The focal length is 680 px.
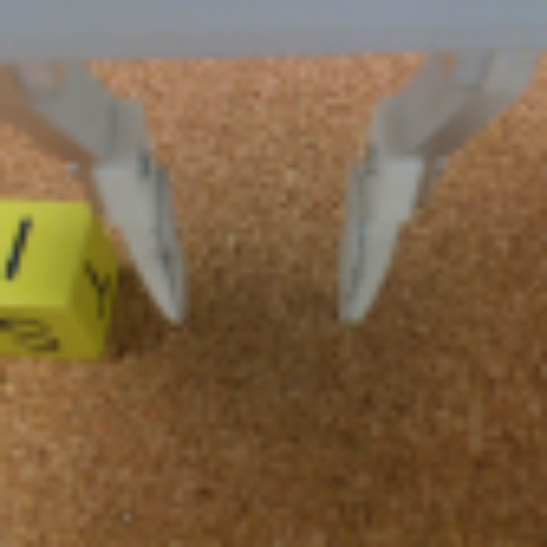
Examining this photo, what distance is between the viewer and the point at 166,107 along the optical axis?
26.3 centimetres

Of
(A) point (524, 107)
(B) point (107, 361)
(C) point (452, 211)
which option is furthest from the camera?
(A) point (524, 107)

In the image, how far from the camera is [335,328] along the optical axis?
216 millimetres

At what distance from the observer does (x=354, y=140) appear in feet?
0.829

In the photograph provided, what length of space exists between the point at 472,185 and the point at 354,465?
10.8 cm

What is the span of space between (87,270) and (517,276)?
0.135m

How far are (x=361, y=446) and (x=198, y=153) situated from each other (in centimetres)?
12.1

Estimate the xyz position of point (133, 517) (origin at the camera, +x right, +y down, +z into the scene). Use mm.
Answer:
(-40, 67, 189)

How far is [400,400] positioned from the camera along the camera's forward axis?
20.4 centimetres

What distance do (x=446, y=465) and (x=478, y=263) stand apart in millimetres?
68

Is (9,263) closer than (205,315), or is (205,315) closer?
(9,263)

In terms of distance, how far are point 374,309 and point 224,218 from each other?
6.1cm

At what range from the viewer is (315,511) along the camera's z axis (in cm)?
18.9

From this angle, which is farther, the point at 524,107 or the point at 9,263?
the point at 524,107

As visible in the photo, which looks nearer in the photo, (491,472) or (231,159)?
(491,472)

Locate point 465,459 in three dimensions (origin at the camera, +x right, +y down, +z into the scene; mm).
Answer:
(52, 52, 195)

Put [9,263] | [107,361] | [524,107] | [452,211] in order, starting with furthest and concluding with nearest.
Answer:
1. [524,107]
2. [452,211]
3. [107,361]
4. [9,263]

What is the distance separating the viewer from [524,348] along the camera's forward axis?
0.211 metres

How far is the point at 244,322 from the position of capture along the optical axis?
0.217 meters

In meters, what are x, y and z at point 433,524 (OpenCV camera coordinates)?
(0.041, 0.068, 0.187)

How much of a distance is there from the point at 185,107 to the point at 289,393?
0.122m

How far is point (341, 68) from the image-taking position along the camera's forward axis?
27.0cm

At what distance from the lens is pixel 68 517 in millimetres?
189
